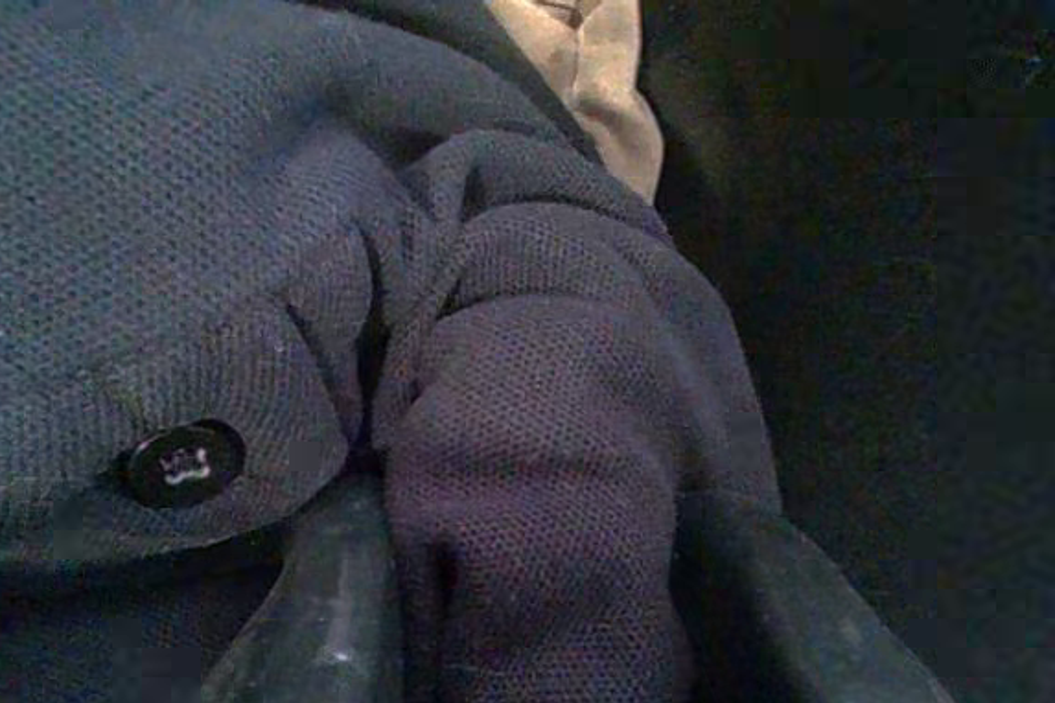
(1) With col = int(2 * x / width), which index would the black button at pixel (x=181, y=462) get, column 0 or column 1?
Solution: Column 0.
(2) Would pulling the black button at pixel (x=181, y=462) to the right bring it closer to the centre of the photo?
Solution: Yes.
